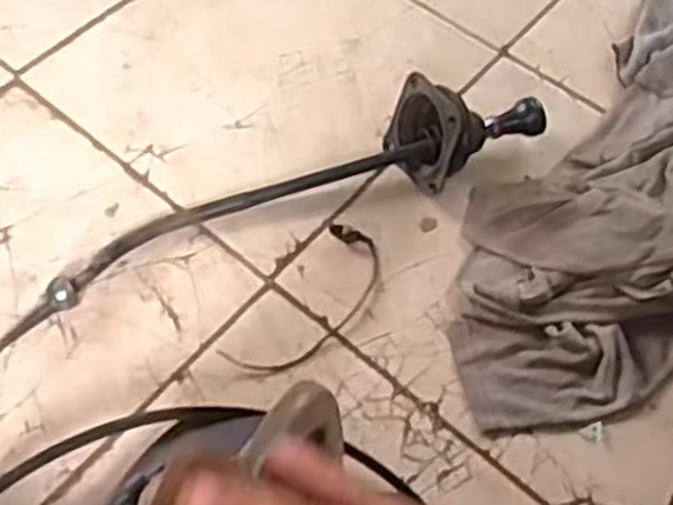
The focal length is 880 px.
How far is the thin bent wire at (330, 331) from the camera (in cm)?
87.7
